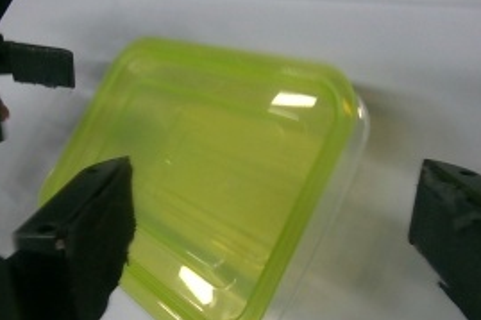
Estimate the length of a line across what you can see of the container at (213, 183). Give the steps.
Physical size ≈ 15.7 cm
Opposite edges: (135, 301), (275, 56)
Size in the image = √((275 − 135)² + (301 − 56)²) = 282 px
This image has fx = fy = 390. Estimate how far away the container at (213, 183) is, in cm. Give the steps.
Depth = focal length × physical size / size in the image = 390 × 15.7 / 282 = 21.7 cm
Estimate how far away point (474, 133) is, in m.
0.154
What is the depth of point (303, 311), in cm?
16.6
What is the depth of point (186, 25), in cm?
27.9
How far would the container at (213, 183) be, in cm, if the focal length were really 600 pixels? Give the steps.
Depth = focal length × physical size / size in the image = 600 × 15.7 / 282 = 33.4 cm
